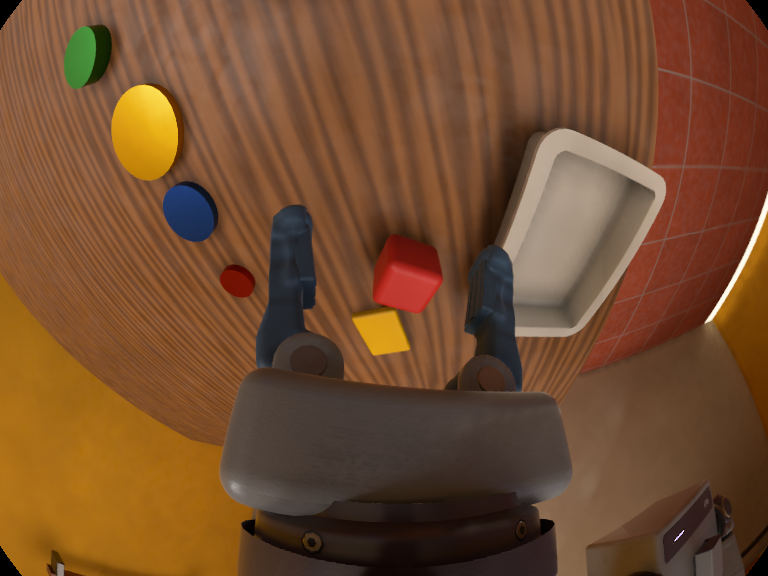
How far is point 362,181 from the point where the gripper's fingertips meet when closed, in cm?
12.6

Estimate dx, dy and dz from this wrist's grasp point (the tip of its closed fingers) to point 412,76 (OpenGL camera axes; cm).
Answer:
(1.5, 13.4, -4.0)

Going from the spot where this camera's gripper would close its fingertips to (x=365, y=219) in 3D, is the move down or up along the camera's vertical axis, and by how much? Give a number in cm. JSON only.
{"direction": "up", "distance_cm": 4.2}

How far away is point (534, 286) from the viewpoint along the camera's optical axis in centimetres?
29.7

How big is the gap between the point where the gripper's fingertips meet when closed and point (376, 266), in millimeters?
148

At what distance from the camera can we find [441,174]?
217mm

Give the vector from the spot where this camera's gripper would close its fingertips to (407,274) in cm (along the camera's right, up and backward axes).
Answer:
(1.4, -0.9, -10.5)

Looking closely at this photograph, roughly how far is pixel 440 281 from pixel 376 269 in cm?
6.5

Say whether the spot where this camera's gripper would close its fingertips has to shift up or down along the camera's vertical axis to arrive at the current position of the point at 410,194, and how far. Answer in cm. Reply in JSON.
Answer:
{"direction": "up", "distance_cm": 6.1}

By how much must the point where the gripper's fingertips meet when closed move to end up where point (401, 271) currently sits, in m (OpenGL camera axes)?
(0.009, -0.007, -0.103)

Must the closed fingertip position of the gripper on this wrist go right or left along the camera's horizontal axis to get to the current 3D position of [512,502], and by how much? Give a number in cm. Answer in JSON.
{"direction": "right", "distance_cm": 1.8}

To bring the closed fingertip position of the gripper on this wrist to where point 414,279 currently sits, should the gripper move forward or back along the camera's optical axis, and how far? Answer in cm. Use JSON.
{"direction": "forward", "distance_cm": 10.8}

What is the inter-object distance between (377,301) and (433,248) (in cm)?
7.3

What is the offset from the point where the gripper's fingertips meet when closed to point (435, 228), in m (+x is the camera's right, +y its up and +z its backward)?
(0.043, 0.036, -0.133)

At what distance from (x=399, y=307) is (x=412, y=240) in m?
0.063

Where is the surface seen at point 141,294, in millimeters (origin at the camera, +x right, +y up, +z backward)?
(-386, -10, -326)

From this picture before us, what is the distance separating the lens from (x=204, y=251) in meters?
0.273

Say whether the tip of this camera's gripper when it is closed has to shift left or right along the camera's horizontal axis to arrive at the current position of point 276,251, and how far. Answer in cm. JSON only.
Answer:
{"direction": "left", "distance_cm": 4.3}

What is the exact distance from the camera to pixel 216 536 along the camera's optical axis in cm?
143.9

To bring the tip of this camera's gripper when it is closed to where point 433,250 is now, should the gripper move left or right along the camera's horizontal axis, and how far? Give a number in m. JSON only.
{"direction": "right", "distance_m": 0.041}
